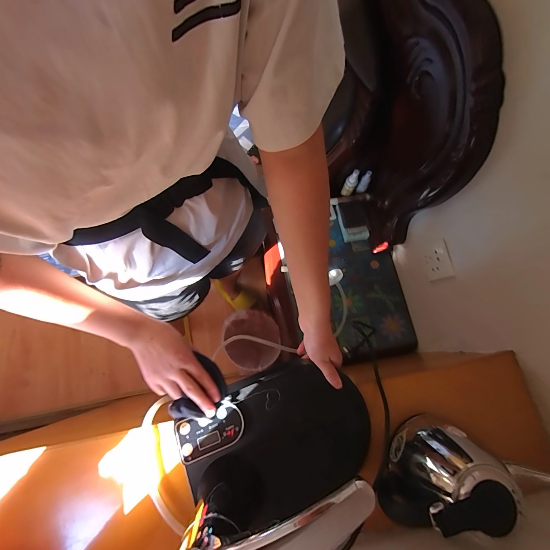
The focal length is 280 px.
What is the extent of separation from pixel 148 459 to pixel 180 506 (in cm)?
8.2

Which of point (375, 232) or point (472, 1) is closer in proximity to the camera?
point (472, 1)

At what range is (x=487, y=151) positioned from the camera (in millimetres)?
464

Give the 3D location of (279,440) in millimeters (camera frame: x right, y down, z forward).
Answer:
(8, 260, 445)

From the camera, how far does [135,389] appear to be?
1248mm

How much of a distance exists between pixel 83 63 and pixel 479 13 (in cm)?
57.3

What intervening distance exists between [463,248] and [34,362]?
1.642m

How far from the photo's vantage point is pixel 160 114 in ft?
0.737

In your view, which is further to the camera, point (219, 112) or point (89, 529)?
point (89, 529)

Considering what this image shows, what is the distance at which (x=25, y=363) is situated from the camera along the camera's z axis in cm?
123.3

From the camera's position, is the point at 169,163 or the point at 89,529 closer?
the point at 169,163

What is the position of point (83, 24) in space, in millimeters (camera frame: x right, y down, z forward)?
(-114, -150, 169)

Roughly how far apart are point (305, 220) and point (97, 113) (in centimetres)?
22.8

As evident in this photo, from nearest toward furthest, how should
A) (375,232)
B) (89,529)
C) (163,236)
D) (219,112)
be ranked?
1. (219,112)
2. (163,236)
3. (89,529)
4. (375,232)

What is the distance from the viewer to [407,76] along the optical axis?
60.4cm

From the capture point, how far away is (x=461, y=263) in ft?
1.923

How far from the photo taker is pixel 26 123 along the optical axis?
0.187 metres

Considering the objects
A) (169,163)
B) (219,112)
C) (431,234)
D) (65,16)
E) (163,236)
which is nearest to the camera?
(65,16)

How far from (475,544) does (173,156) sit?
58.0 centimetres

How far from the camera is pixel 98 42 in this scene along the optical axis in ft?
0.583

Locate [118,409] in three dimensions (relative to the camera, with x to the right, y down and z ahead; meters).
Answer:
(-0.650, 0.559, 1.176)

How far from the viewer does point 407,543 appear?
1.244ft

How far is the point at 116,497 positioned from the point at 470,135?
81.4 centimetres
